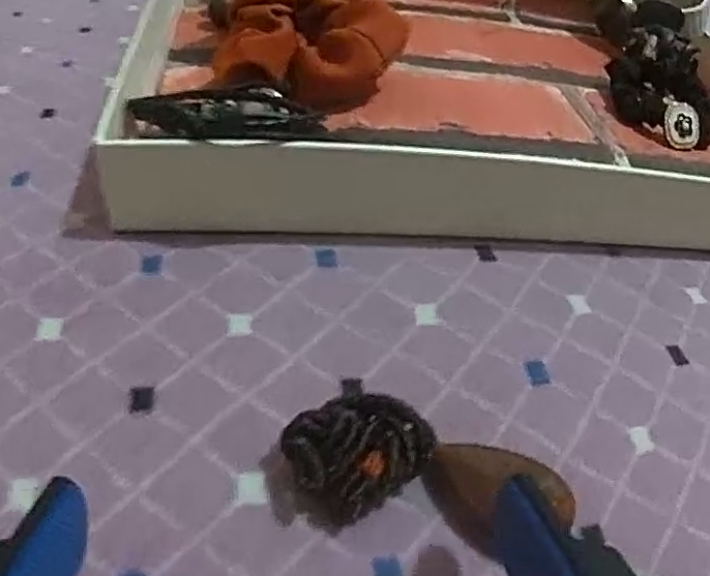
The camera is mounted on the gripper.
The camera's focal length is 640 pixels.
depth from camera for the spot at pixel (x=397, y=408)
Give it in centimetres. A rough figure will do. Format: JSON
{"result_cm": 14}

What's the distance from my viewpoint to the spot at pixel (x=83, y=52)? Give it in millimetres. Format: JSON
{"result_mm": 288}

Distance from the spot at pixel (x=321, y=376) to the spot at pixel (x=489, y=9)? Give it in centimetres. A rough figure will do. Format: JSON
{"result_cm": 31}

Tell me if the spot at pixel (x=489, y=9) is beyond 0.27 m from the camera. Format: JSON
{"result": true}

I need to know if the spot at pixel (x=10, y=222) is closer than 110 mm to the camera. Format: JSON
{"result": false}

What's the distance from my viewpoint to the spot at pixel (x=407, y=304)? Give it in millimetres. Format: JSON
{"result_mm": 185}

